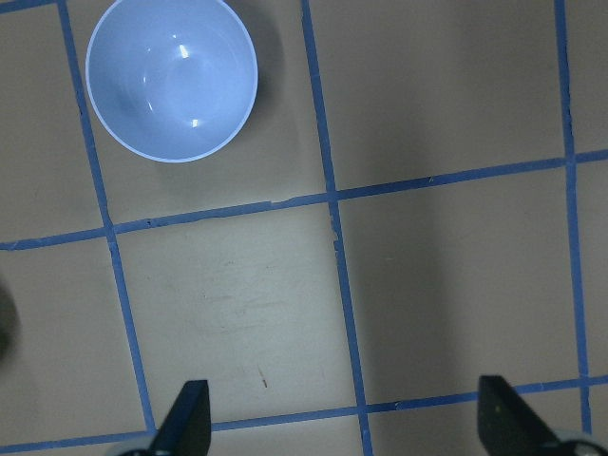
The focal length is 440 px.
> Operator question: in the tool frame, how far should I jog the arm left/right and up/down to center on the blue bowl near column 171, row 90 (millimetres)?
It's 149 mm left and 163 mm up.
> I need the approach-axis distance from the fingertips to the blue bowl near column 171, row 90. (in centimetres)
29.8 cm ahead.
